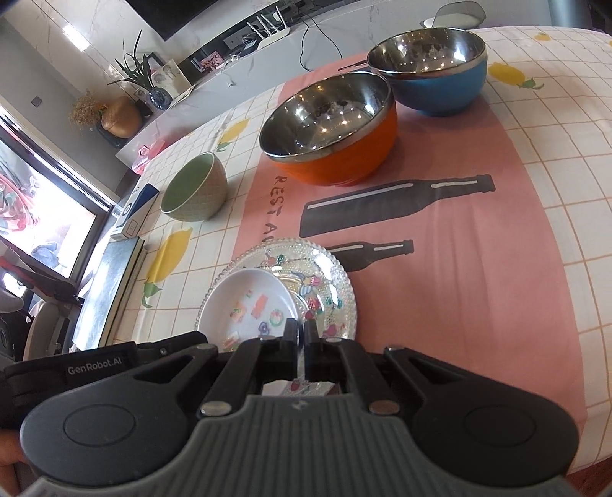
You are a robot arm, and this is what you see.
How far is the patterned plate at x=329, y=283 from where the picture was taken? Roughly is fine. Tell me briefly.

Looks like 202 millimetres.

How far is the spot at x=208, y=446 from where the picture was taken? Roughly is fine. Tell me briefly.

Looks like 43 millimetres.

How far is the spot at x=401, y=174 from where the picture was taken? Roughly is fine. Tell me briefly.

Looks like 235 millimetres.

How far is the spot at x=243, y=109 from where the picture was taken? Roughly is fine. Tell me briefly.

Looks like 495 millimetres.

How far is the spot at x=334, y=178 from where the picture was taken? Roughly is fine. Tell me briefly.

Looks like 230 millimetres.

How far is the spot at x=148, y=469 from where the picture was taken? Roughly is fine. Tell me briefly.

Looks like 34 millimetres.

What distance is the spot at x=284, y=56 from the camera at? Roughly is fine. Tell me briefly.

Somewhere near 1204 millimetres.

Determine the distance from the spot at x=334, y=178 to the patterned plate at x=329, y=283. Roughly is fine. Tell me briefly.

It's about 88 millimetres.

